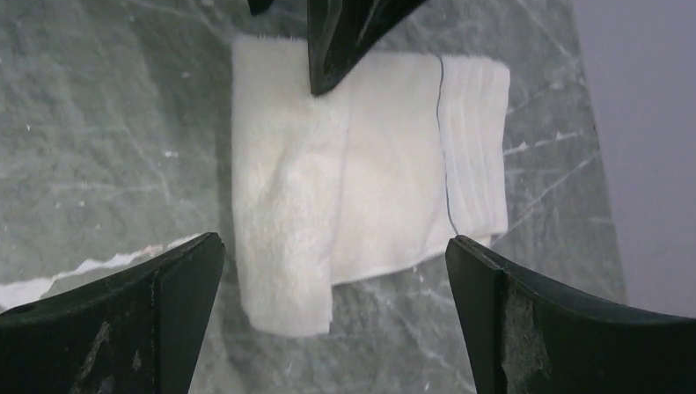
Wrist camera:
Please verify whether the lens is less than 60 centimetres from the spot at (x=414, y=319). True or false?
True.

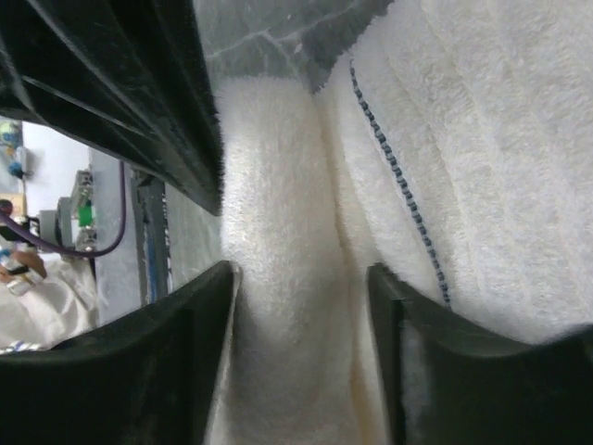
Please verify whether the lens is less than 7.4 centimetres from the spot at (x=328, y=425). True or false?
False.

